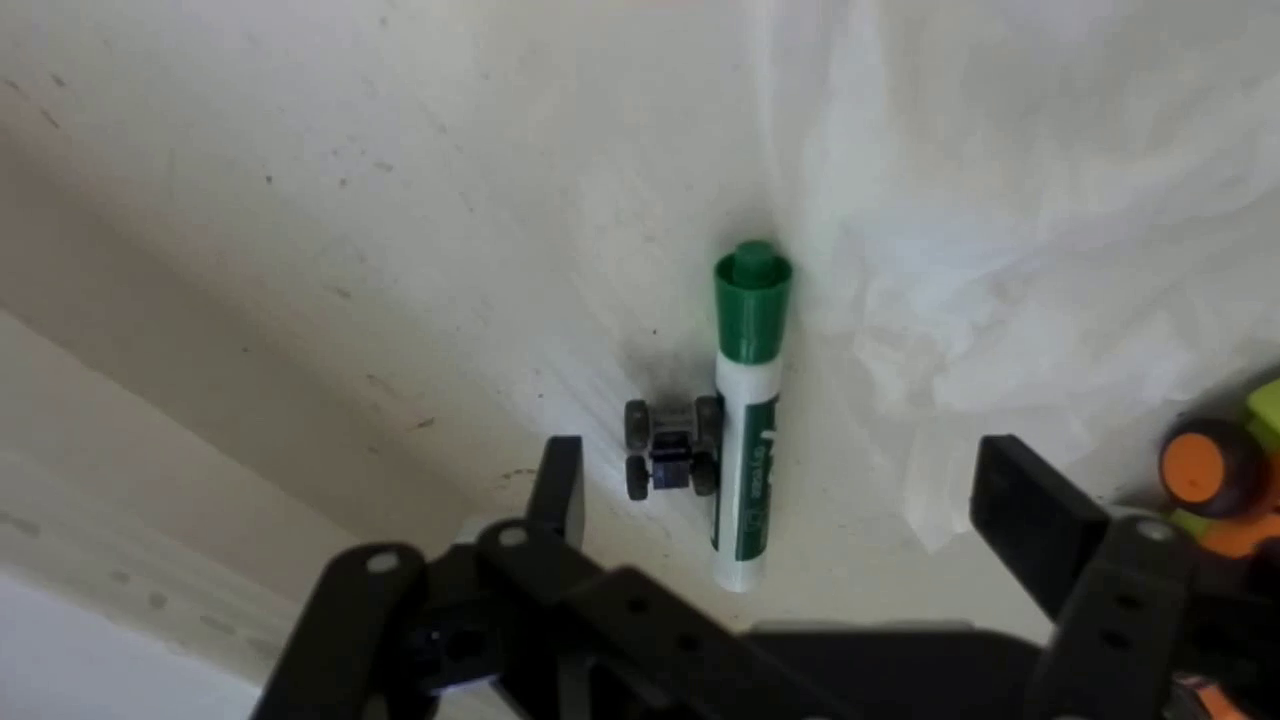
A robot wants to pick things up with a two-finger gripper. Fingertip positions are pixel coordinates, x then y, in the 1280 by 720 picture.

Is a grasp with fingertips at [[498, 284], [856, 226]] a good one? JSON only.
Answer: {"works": false, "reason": "off_balance"}

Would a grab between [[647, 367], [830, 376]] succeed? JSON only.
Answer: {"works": true}

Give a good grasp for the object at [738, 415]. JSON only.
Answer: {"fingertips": [[586, 441], [807, 426]]}

